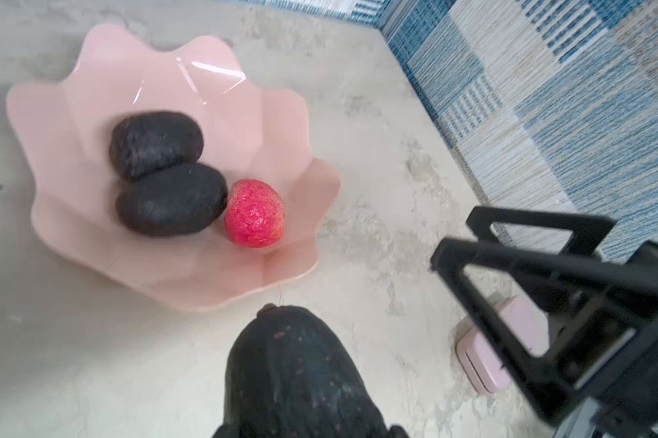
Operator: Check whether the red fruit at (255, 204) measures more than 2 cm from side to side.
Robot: yes
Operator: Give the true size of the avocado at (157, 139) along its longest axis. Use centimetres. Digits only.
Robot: 7.7
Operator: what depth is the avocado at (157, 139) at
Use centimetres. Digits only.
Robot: 26.5
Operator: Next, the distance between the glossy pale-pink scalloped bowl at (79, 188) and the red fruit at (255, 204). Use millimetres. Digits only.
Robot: 129
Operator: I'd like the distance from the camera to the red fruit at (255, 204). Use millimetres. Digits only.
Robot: 272
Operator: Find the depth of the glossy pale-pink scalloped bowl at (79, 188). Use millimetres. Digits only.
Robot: 244
